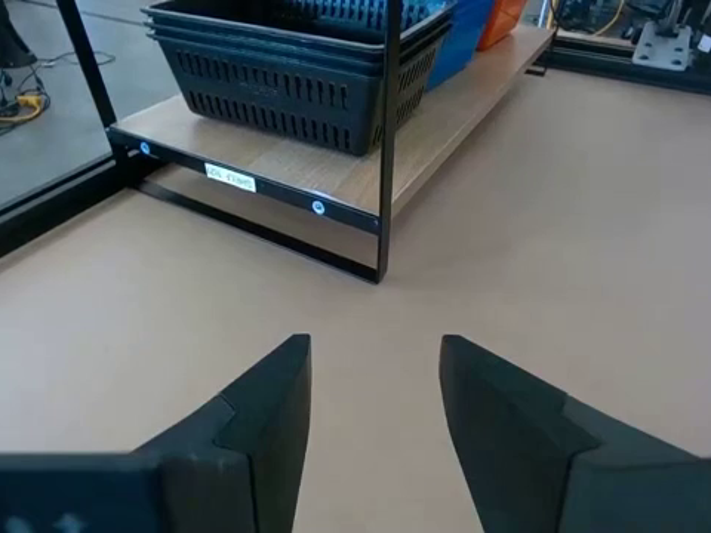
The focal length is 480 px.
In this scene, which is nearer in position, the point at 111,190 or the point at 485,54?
the point at 111,190

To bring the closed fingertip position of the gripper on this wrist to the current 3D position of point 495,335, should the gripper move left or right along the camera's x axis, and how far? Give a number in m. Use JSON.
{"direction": "right", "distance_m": 0.065}

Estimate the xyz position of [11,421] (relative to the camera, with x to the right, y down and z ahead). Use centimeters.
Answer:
(-14.6, 6.5, 19.3)

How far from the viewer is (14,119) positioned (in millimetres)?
2356

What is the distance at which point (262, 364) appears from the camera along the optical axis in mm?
86

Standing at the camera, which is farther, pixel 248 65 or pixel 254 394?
pixel 248 65

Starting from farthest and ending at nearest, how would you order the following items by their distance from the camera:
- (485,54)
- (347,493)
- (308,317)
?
1. (485,54)
2. (308,317)
3. (347,493)

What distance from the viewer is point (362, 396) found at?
21.2 centimetres

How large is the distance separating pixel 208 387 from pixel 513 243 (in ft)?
0.659

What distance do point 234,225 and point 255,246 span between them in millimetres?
27

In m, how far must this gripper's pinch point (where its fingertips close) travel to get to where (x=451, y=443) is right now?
0.107

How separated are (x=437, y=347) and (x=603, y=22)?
57.8cm

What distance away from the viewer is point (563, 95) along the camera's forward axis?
511 millimetres

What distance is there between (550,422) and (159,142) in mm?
286

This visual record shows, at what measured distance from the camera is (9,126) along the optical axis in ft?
7.568

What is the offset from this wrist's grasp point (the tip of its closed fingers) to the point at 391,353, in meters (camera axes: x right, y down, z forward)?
(0.012, 0.022, 0.122)

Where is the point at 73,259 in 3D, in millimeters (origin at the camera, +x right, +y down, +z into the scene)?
(-167, -4, 275)

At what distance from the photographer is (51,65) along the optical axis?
117.91 inches

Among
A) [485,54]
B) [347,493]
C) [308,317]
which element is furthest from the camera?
[485,54]

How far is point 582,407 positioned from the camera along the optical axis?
72 mm

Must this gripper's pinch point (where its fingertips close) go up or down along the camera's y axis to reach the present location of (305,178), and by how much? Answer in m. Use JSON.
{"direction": "up", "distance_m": 0.069}

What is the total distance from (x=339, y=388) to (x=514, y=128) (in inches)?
12.91

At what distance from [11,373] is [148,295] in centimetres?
7.2

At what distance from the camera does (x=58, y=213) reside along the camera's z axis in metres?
0.302

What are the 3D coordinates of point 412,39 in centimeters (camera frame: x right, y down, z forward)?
(3.1, -12.4, 26.3)

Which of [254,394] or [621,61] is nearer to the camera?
[254,394]

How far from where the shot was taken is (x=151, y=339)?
0.232 metres
